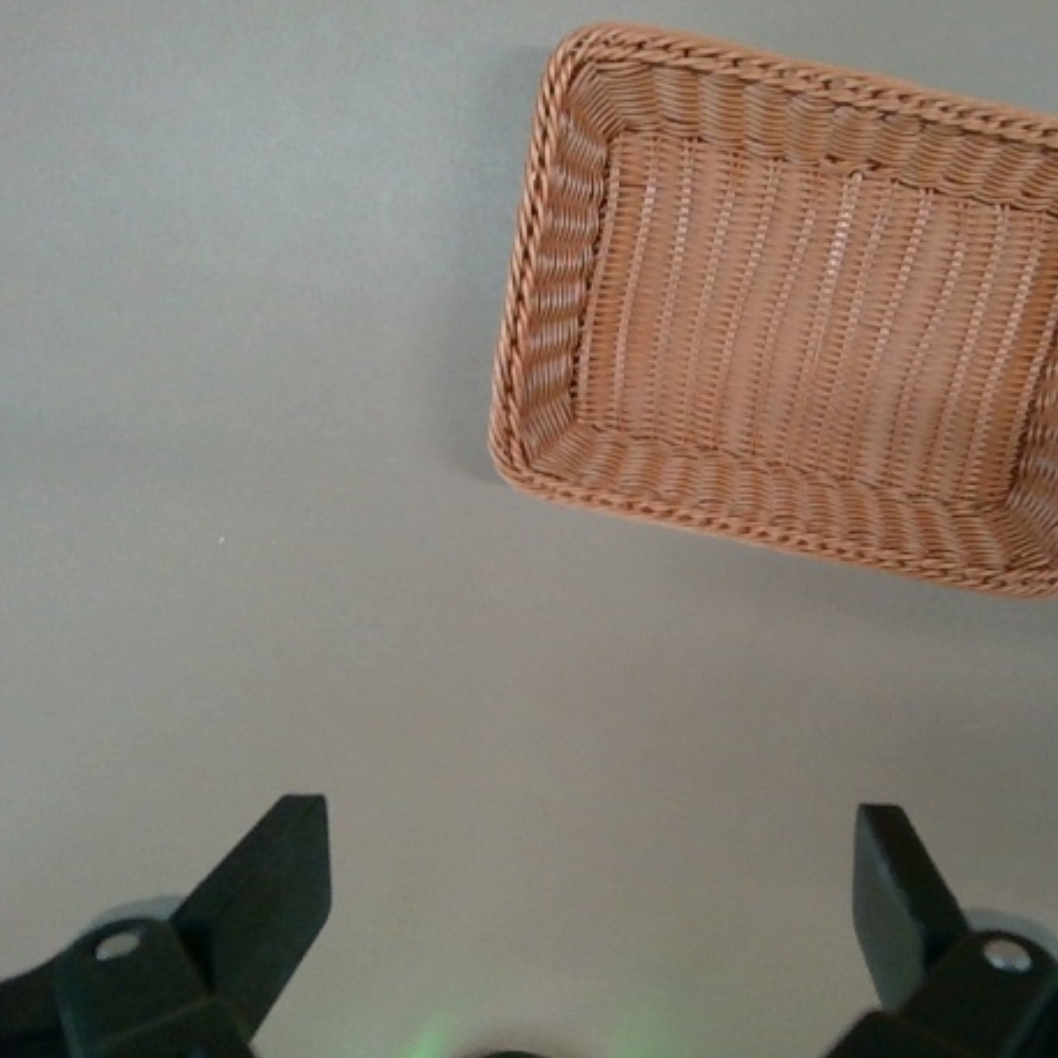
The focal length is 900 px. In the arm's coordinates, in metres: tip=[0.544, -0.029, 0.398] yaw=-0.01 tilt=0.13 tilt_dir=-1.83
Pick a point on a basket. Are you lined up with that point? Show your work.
Basket: at (844, 317)
Going straight down, the gripper lands at: (650, 493)
Gap right in the picture ≈ 0.115 m
Gap up in the picture ≈ 0.094 m
Picture right, in the arm's axes = (cos(yaw), sin(yaw)) = (cos(-0.01), sin(-0.01)) = (1.000, -0.010)
Picture up, in the arm's axes = (-sin(yaw), cos(yaw)) = (0.010, 1.000)
Move = gap right * picture right + gap up * picture up = 0.115 * (1.000, -0.010) + 0.094 * (0.010, 1.000) = (0.116, 0.093) m
New position = tip + move = (0.544, -0.029) + (0.116, 0.093) = (0.660, 0.064) m
Length of the move = sqrt(0.116^2 + 0.093^2) = 0.149 m
Lined up (within 0.02 m)? 0.149 >= 0.02, so no
